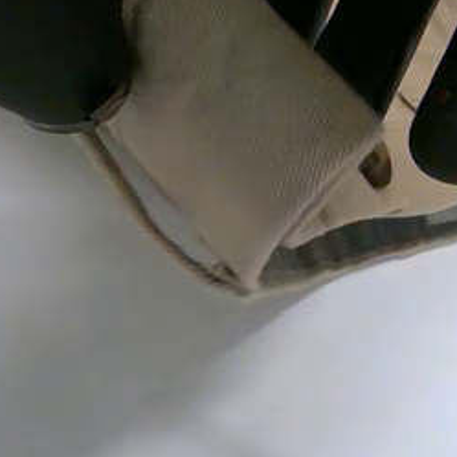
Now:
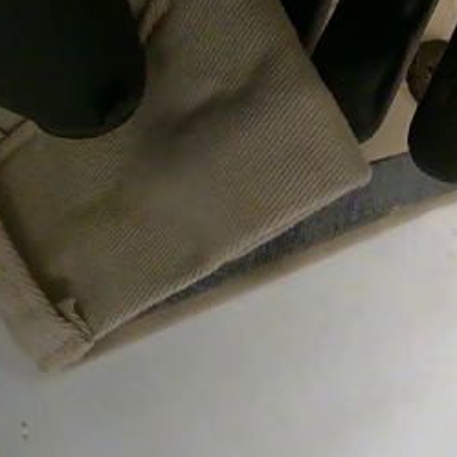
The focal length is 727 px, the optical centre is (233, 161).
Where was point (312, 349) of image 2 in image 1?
out of view
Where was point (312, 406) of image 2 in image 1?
out of view
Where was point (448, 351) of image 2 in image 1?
out of view
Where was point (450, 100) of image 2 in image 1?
on the gripper
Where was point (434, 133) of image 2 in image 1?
on the gripper
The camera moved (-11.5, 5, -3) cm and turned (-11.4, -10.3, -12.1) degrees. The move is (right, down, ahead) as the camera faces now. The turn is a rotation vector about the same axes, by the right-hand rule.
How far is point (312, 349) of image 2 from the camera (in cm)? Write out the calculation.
Match in image 1: out of view, so can't triangulate
Estimated depth ≈ 17.0 cm
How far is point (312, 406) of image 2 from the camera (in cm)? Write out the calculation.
Match in image 1: out of view, so can't triangulate
Estimated depth ≈ 16.6 cm
